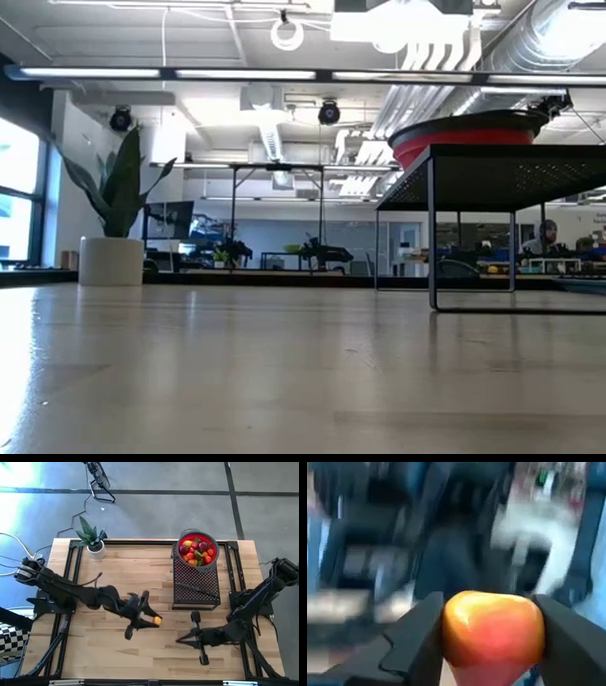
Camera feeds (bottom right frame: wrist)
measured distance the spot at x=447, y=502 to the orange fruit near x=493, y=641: 185 mm
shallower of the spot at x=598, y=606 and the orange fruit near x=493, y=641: the orange fruit near x=493, y=641
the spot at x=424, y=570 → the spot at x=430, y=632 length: 159 mm
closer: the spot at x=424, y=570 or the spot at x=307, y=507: the spot at x=424, y=570
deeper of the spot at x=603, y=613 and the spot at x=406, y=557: the spot at x=603, y=613
